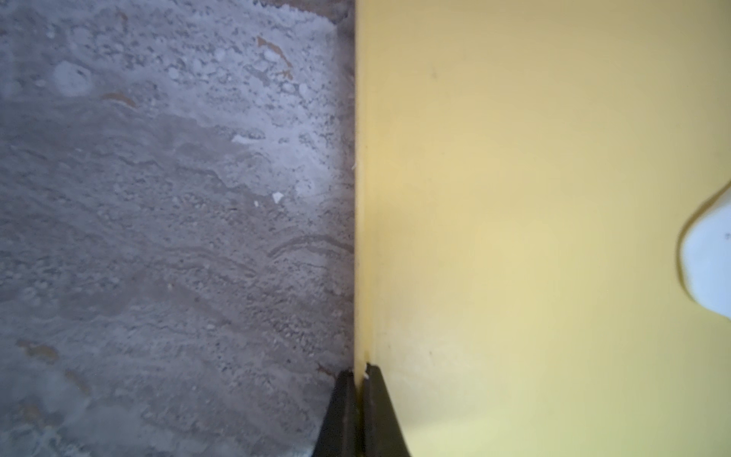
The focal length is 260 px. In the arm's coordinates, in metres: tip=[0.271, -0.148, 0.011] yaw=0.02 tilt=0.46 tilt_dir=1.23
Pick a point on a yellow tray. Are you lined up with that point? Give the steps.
Yellow tray: at (533, 178)
Going straight down, the gripper lands at: (358, 374)
Gap right in the picture: about 0.064 m
Gap up in the picture: about 0.070 m
Picture right, in the arm's axes = (cos(yaw), sin(yaw)) = (cos(0.02), sin(0.02)) = (1.000, 0.020)
Picture up, in the arm's axes = (-sin(yaw), cos(yaw)) = (-0.020, 1.000)
Move = gap right * picture right + gap up * picture up = 0.064 * (1.000, 0.020) + 0.070 * (-0.020, 1.000) = (0.063, 0.071) m
New position = tip + move = (0.271, -0.148) + (0.063, 0.071) = (0.334, -0.077) m
Distance to move = sqrt(0.063^2 + 0.071^2) = 0.095 m
Lined up (within 0.02 m)? 0.095 >= 0.02, so no
